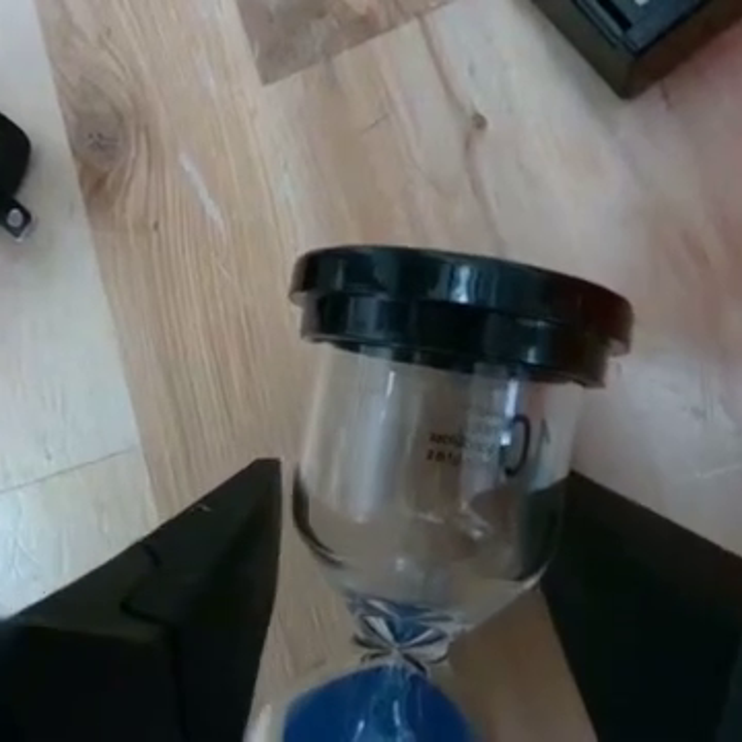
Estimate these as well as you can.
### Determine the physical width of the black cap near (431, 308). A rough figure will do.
about 13 mm

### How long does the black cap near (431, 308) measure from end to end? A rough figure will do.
about 44 mm

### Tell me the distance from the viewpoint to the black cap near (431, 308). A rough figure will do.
about 77 mm

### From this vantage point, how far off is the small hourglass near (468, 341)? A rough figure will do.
about 77 mm

